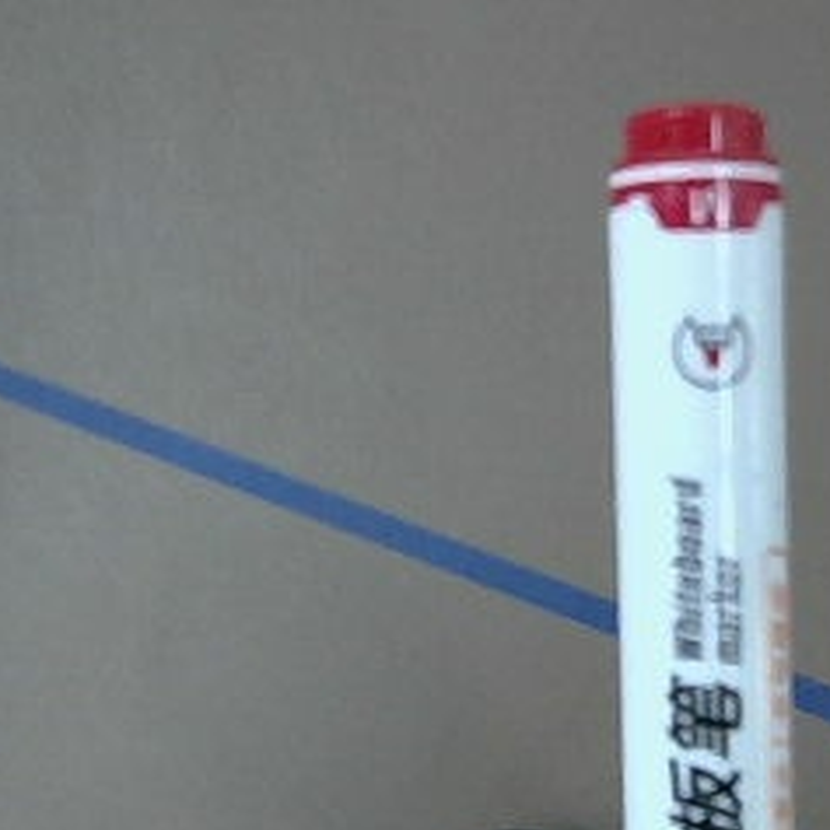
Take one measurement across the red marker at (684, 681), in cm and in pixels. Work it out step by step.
Actual size ≈ 1.4 cm
Edges: (622, 683), (790, 679)
Size in pixels = √((790 - 622)² + (683 - 679)²) = 168 px
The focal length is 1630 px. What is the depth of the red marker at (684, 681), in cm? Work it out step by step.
Depth = focal length × actual size / size in pixels = 1630 × 1.4 / 168 = 13.6 cm
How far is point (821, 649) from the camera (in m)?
0.411
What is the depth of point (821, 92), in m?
0.359
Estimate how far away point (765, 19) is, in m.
0.356
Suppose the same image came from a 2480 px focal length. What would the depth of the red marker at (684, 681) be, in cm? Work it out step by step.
Depth = focal length × actual size / size in pixels = 2480 × 1.4 / 168 = 20.7 cm
